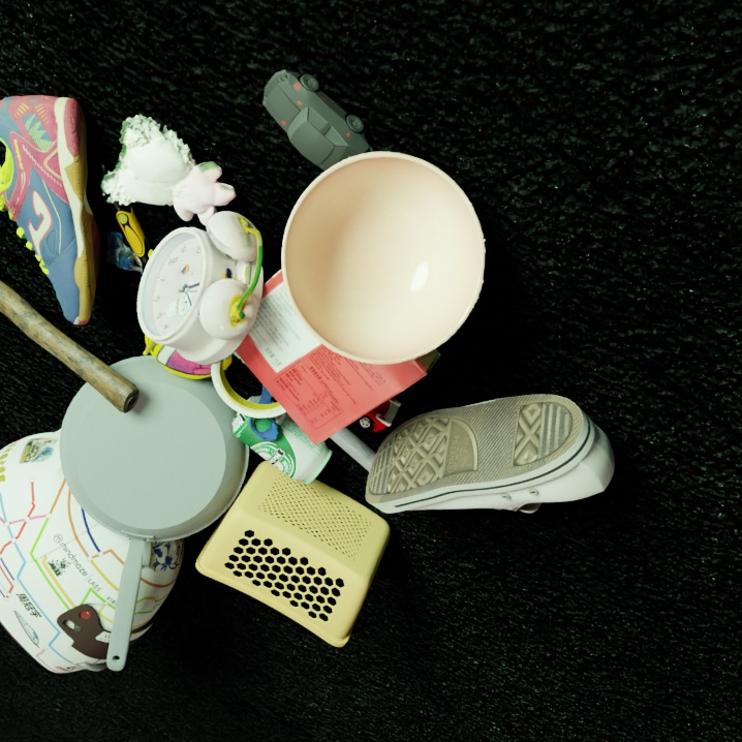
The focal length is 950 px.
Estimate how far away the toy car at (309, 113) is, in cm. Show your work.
Edge pixels: (276, 72), (364, 152)
Real size ≈ 8.8 cm
Size in pixels = √((364 − 276)² + (152 − 72)²) = 119 px
Depth = focal length × real size / size in pixels = 950 × 8.8 / 119 = 70.3 cm
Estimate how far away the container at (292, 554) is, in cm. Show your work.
Edge pixels: (224, 517), (367, 595)
Real size ≈ 18.1 cm
Size in pixels = √((367 − 224)² + (595 − 517)²) = 163 px
Depth = focal length × real size / size in pixels = 950 × 18.1 / 163 = 105.5 cm
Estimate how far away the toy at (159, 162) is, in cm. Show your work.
Edge pixels: (119, 156), (235, 196)
Real size ≈ 10.4 cm
Size in pixels = √((235 − 119)² + (196 − 156)²) = 123 px
Depth = focal length × real size / size in pixels = 950 × 10.4 / 123 = 80.3 cm
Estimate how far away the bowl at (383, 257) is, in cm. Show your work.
Edge pixels: (383, 151), (383, 364)
Real size ≈ 16.1 cm
Size in pixels = 364 − 151 = 213 px
Depth = focal length × real size / size in pixels = 950 × 16.1 / 213 = 71.8 cm
